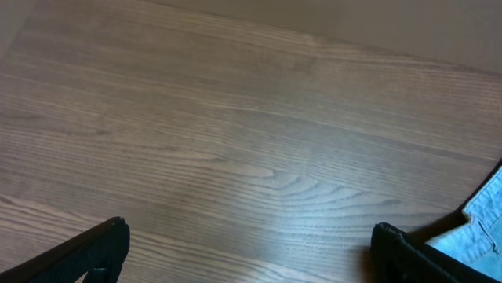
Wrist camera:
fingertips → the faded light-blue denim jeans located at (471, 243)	39.9 cm
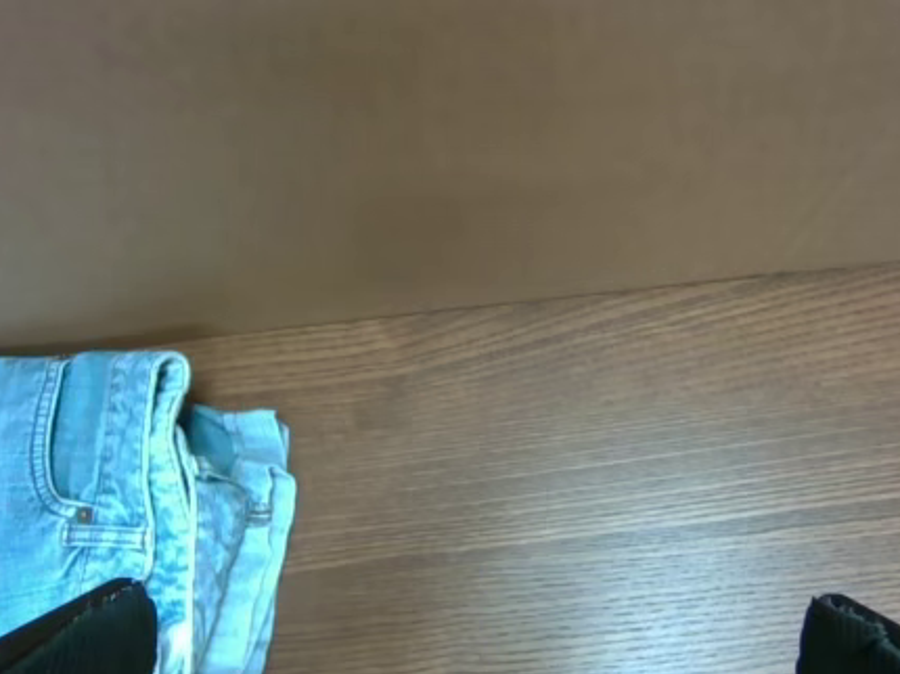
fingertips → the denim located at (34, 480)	40.1 cm
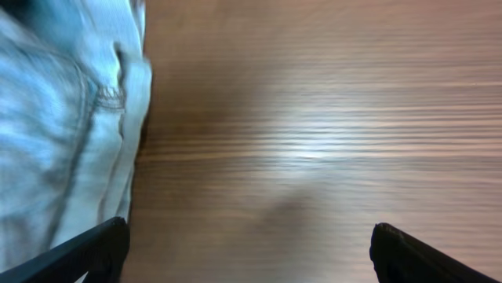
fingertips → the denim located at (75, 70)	12.4 cm
